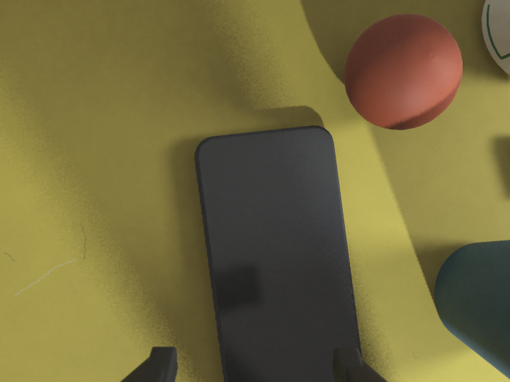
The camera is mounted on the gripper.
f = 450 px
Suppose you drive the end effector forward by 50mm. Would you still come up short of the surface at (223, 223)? yes
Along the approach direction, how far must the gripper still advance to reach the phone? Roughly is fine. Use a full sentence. For the fingertips to be even with the phone, the arm must advance 90mm.
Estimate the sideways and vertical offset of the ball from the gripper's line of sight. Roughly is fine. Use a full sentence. The alignment correction needed for the ball in the gripper frame is 64mm right and 75mm up.
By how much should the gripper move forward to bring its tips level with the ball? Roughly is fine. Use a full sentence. Looking down the gripper's axis, the fingertips are behind the ball by 91mm.
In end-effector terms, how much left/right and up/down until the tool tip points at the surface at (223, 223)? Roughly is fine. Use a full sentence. To face the surface at (223, 223) head-on, the hand should translate 16mm left and 1mm up.
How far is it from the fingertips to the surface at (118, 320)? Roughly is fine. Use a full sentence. From the end effector fingertips to the surface at (118, 320) it is 108mm.
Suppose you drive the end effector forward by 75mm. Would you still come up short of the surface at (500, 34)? yes
